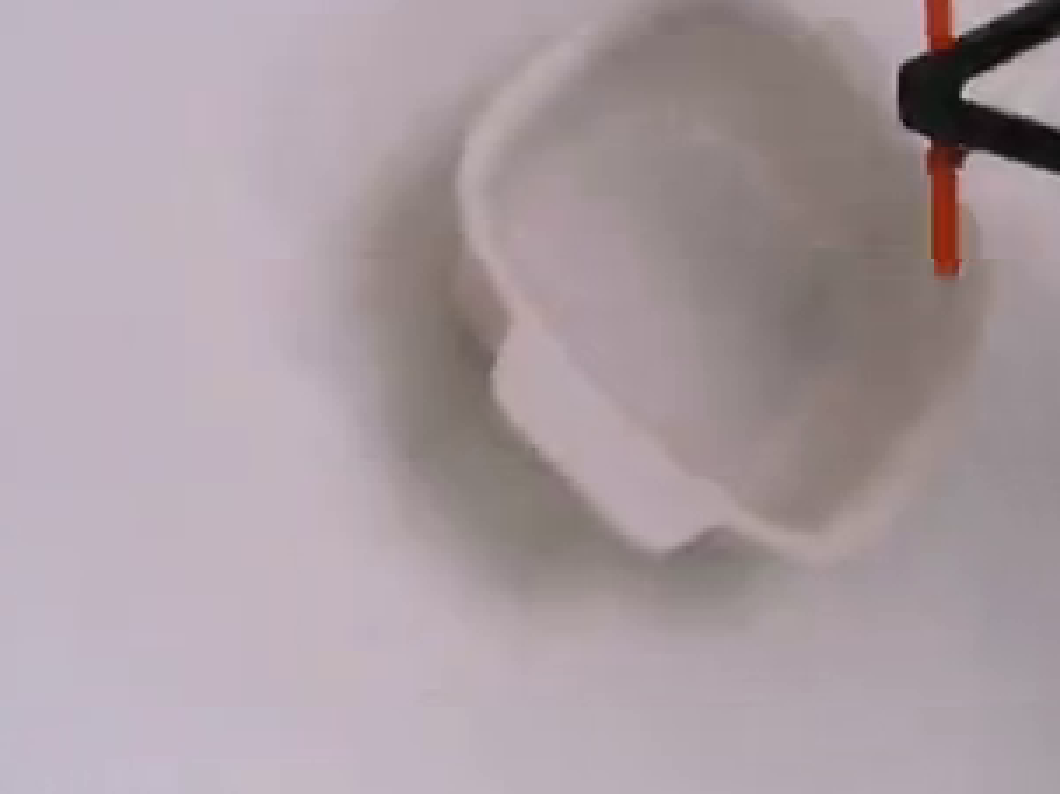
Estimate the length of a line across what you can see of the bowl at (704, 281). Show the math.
Actual size ≈ 15.8 cm
Edges: (575, 38), (849, 550)
Apparent size = √((849 - 575)² + (550 - 38)²) = 581 px
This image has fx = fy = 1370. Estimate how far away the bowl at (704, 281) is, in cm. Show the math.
Depth = focal length × actual size / apparent size = 1370 × 15.8 / 581 = 37.3 cm
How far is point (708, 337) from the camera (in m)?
0.40
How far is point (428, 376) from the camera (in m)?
0.33
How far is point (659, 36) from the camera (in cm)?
41.8
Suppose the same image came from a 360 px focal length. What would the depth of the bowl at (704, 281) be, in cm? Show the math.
Depth = focal length × actual size / apparent size = 360 × 15.8 / 581 = 9.8 cm
